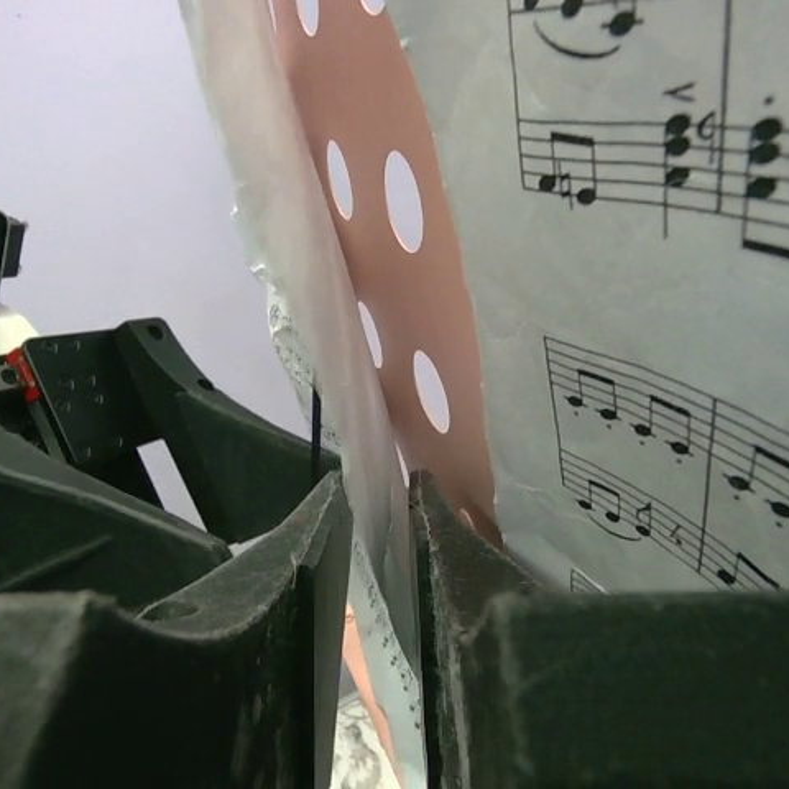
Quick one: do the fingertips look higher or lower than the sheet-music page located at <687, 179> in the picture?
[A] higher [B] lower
[B]
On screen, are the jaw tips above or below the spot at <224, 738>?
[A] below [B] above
[B]
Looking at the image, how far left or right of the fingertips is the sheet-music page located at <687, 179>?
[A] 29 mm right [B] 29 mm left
[A]
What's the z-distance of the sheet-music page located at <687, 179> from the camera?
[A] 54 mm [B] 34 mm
[A]
